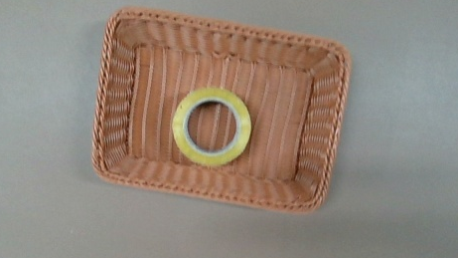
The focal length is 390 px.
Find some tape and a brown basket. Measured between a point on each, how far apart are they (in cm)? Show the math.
Tape: pixel (196, 98), depth ≈ 55.8 cm
Brown basket: pixel (160, 55), depth ≈ 59.0 cm
Offset in the image plane ≈ 9.2 cm
Depth offset = 59.0 − 55.8 = 3.2 cm
Distance = √(offset in the image plane² + depth offset²) = √(9.2² + 3.2²) = 9.7 cm
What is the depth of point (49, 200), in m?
0.63
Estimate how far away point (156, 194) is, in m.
0.63
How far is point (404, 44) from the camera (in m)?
0.59
